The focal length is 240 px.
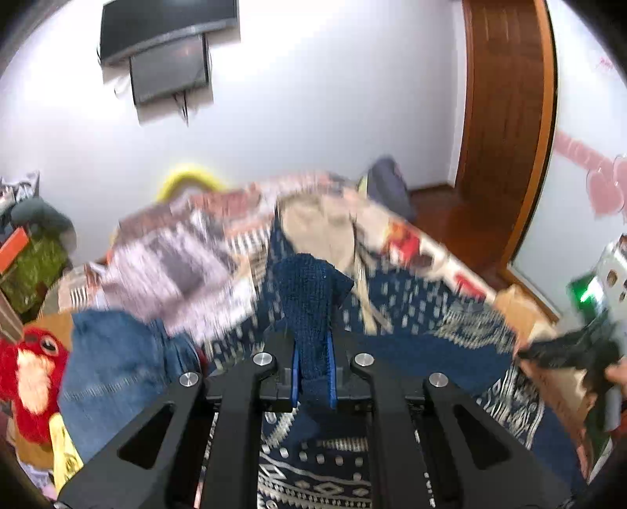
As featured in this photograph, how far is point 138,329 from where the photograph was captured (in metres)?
0.241

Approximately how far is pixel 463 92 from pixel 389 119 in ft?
2.775

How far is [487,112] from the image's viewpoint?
1244 mm

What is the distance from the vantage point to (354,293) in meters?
0.346

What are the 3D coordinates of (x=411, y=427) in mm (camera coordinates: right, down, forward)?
(25, 45, 46)

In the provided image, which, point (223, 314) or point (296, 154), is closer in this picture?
point (223, 314)

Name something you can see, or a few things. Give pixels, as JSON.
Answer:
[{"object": "red plush bird", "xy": [31, 364]}, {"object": "wooden door", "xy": [506, 118]}]

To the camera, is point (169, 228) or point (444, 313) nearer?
point (444, 313)

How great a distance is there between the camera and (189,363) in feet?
0.813

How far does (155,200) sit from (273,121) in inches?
30.69

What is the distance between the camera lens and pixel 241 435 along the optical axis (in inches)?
1.78

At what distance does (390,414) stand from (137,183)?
1.421 m

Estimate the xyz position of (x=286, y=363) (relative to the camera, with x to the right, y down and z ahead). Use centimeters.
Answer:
(-0.9, 3.8, 7.7)

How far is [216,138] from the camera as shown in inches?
42.33

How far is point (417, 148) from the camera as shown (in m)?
1.601

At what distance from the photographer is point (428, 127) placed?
1.519 m

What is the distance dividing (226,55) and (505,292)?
1408 millimetres

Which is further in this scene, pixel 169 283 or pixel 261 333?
pixel 169 283
